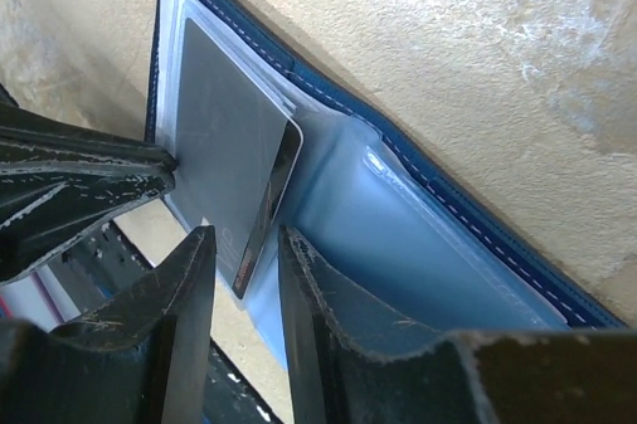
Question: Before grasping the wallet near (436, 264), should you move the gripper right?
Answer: yes

